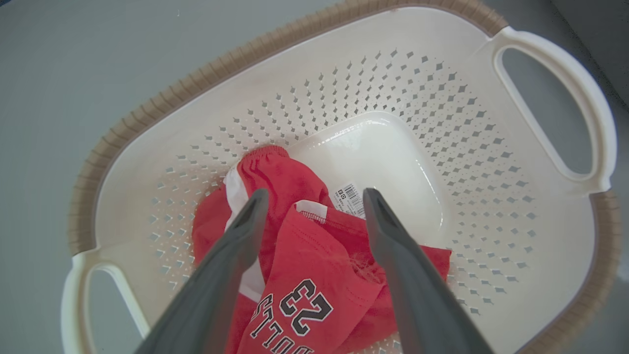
Prompt: Please verify whether the lens is less than 39 centimetres from the red garment @ [304, 256].
Response: Yes.

Prompt: When you look at this photo, can you tell me which of the two, the basket @ [442, 123] or the point at [98, 109], is positioned farther away from the camera that took it?
Response: The point at [98, 109].

Prompt: Check: the barcode sticker @ [350, 196] nearer than 10 centimetres to camera?
Response: No.

Prompt: depth of the point at [369, 58]
(Unit: cm) Roughly is fine.
Response: Approx. 20 centimetres.

